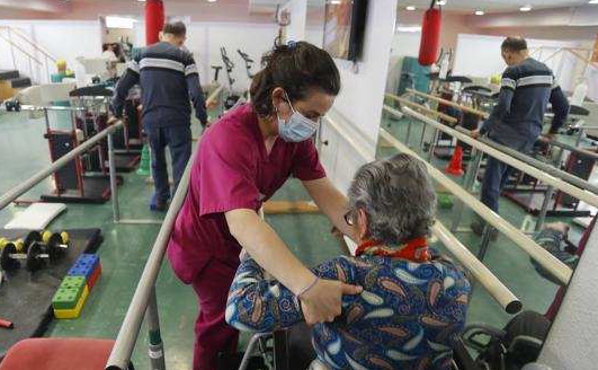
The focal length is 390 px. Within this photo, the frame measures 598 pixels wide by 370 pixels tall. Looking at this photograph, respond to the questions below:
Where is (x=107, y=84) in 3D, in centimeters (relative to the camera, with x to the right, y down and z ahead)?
(-254, -133, 521)

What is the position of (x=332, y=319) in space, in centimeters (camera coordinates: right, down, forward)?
(7, 26, 76)

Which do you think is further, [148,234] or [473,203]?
[148,234]

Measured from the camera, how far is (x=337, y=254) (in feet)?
10.00

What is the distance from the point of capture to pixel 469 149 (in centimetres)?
531

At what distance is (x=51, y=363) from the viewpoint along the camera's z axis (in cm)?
123

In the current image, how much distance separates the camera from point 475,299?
8.34ft

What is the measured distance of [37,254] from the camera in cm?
253

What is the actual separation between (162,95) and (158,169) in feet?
2.19

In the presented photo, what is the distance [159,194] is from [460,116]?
3.17 metres

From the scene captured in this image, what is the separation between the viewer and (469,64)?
2514mm

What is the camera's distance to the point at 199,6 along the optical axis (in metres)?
11.9

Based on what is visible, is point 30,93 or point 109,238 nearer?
point 109,238

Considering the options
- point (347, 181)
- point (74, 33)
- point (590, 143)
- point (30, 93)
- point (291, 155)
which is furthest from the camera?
point (74, 33)

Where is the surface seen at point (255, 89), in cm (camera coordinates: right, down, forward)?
(-12, -27, 112)

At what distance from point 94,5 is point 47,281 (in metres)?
12.8

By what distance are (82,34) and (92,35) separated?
238mm

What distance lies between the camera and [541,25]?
1.66m

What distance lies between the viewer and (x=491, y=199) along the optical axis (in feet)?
9.63

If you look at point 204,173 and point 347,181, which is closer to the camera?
point 204,173

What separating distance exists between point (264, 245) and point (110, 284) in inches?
80.2

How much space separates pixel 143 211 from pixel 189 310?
5.28 ft

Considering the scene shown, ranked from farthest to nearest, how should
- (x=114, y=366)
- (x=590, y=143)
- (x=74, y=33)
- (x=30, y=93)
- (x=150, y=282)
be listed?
(x=74, y=33) > (x=30, y=93) > (x=590, y=143) > (x=150, y=282) > (x=114, y=366)
